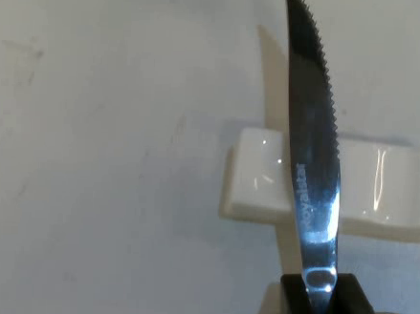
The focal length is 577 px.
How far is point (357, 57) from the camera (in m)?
0.240
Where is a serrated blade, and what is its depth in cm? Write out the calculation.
Pixel: (311, 161)
Edges: (289, 157), (337, 154)
Size in pixels = √((337 − 289)² + (157 − 154)²) = 48 px
Physical size ≈ 1.5 cm
Depth = focal length × physical size ÷ size in pixels = 577 × 1.5 ÷ 48 = 18.0 cm
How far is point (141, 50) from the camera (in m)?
0.245
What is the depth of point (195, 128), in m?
0.234
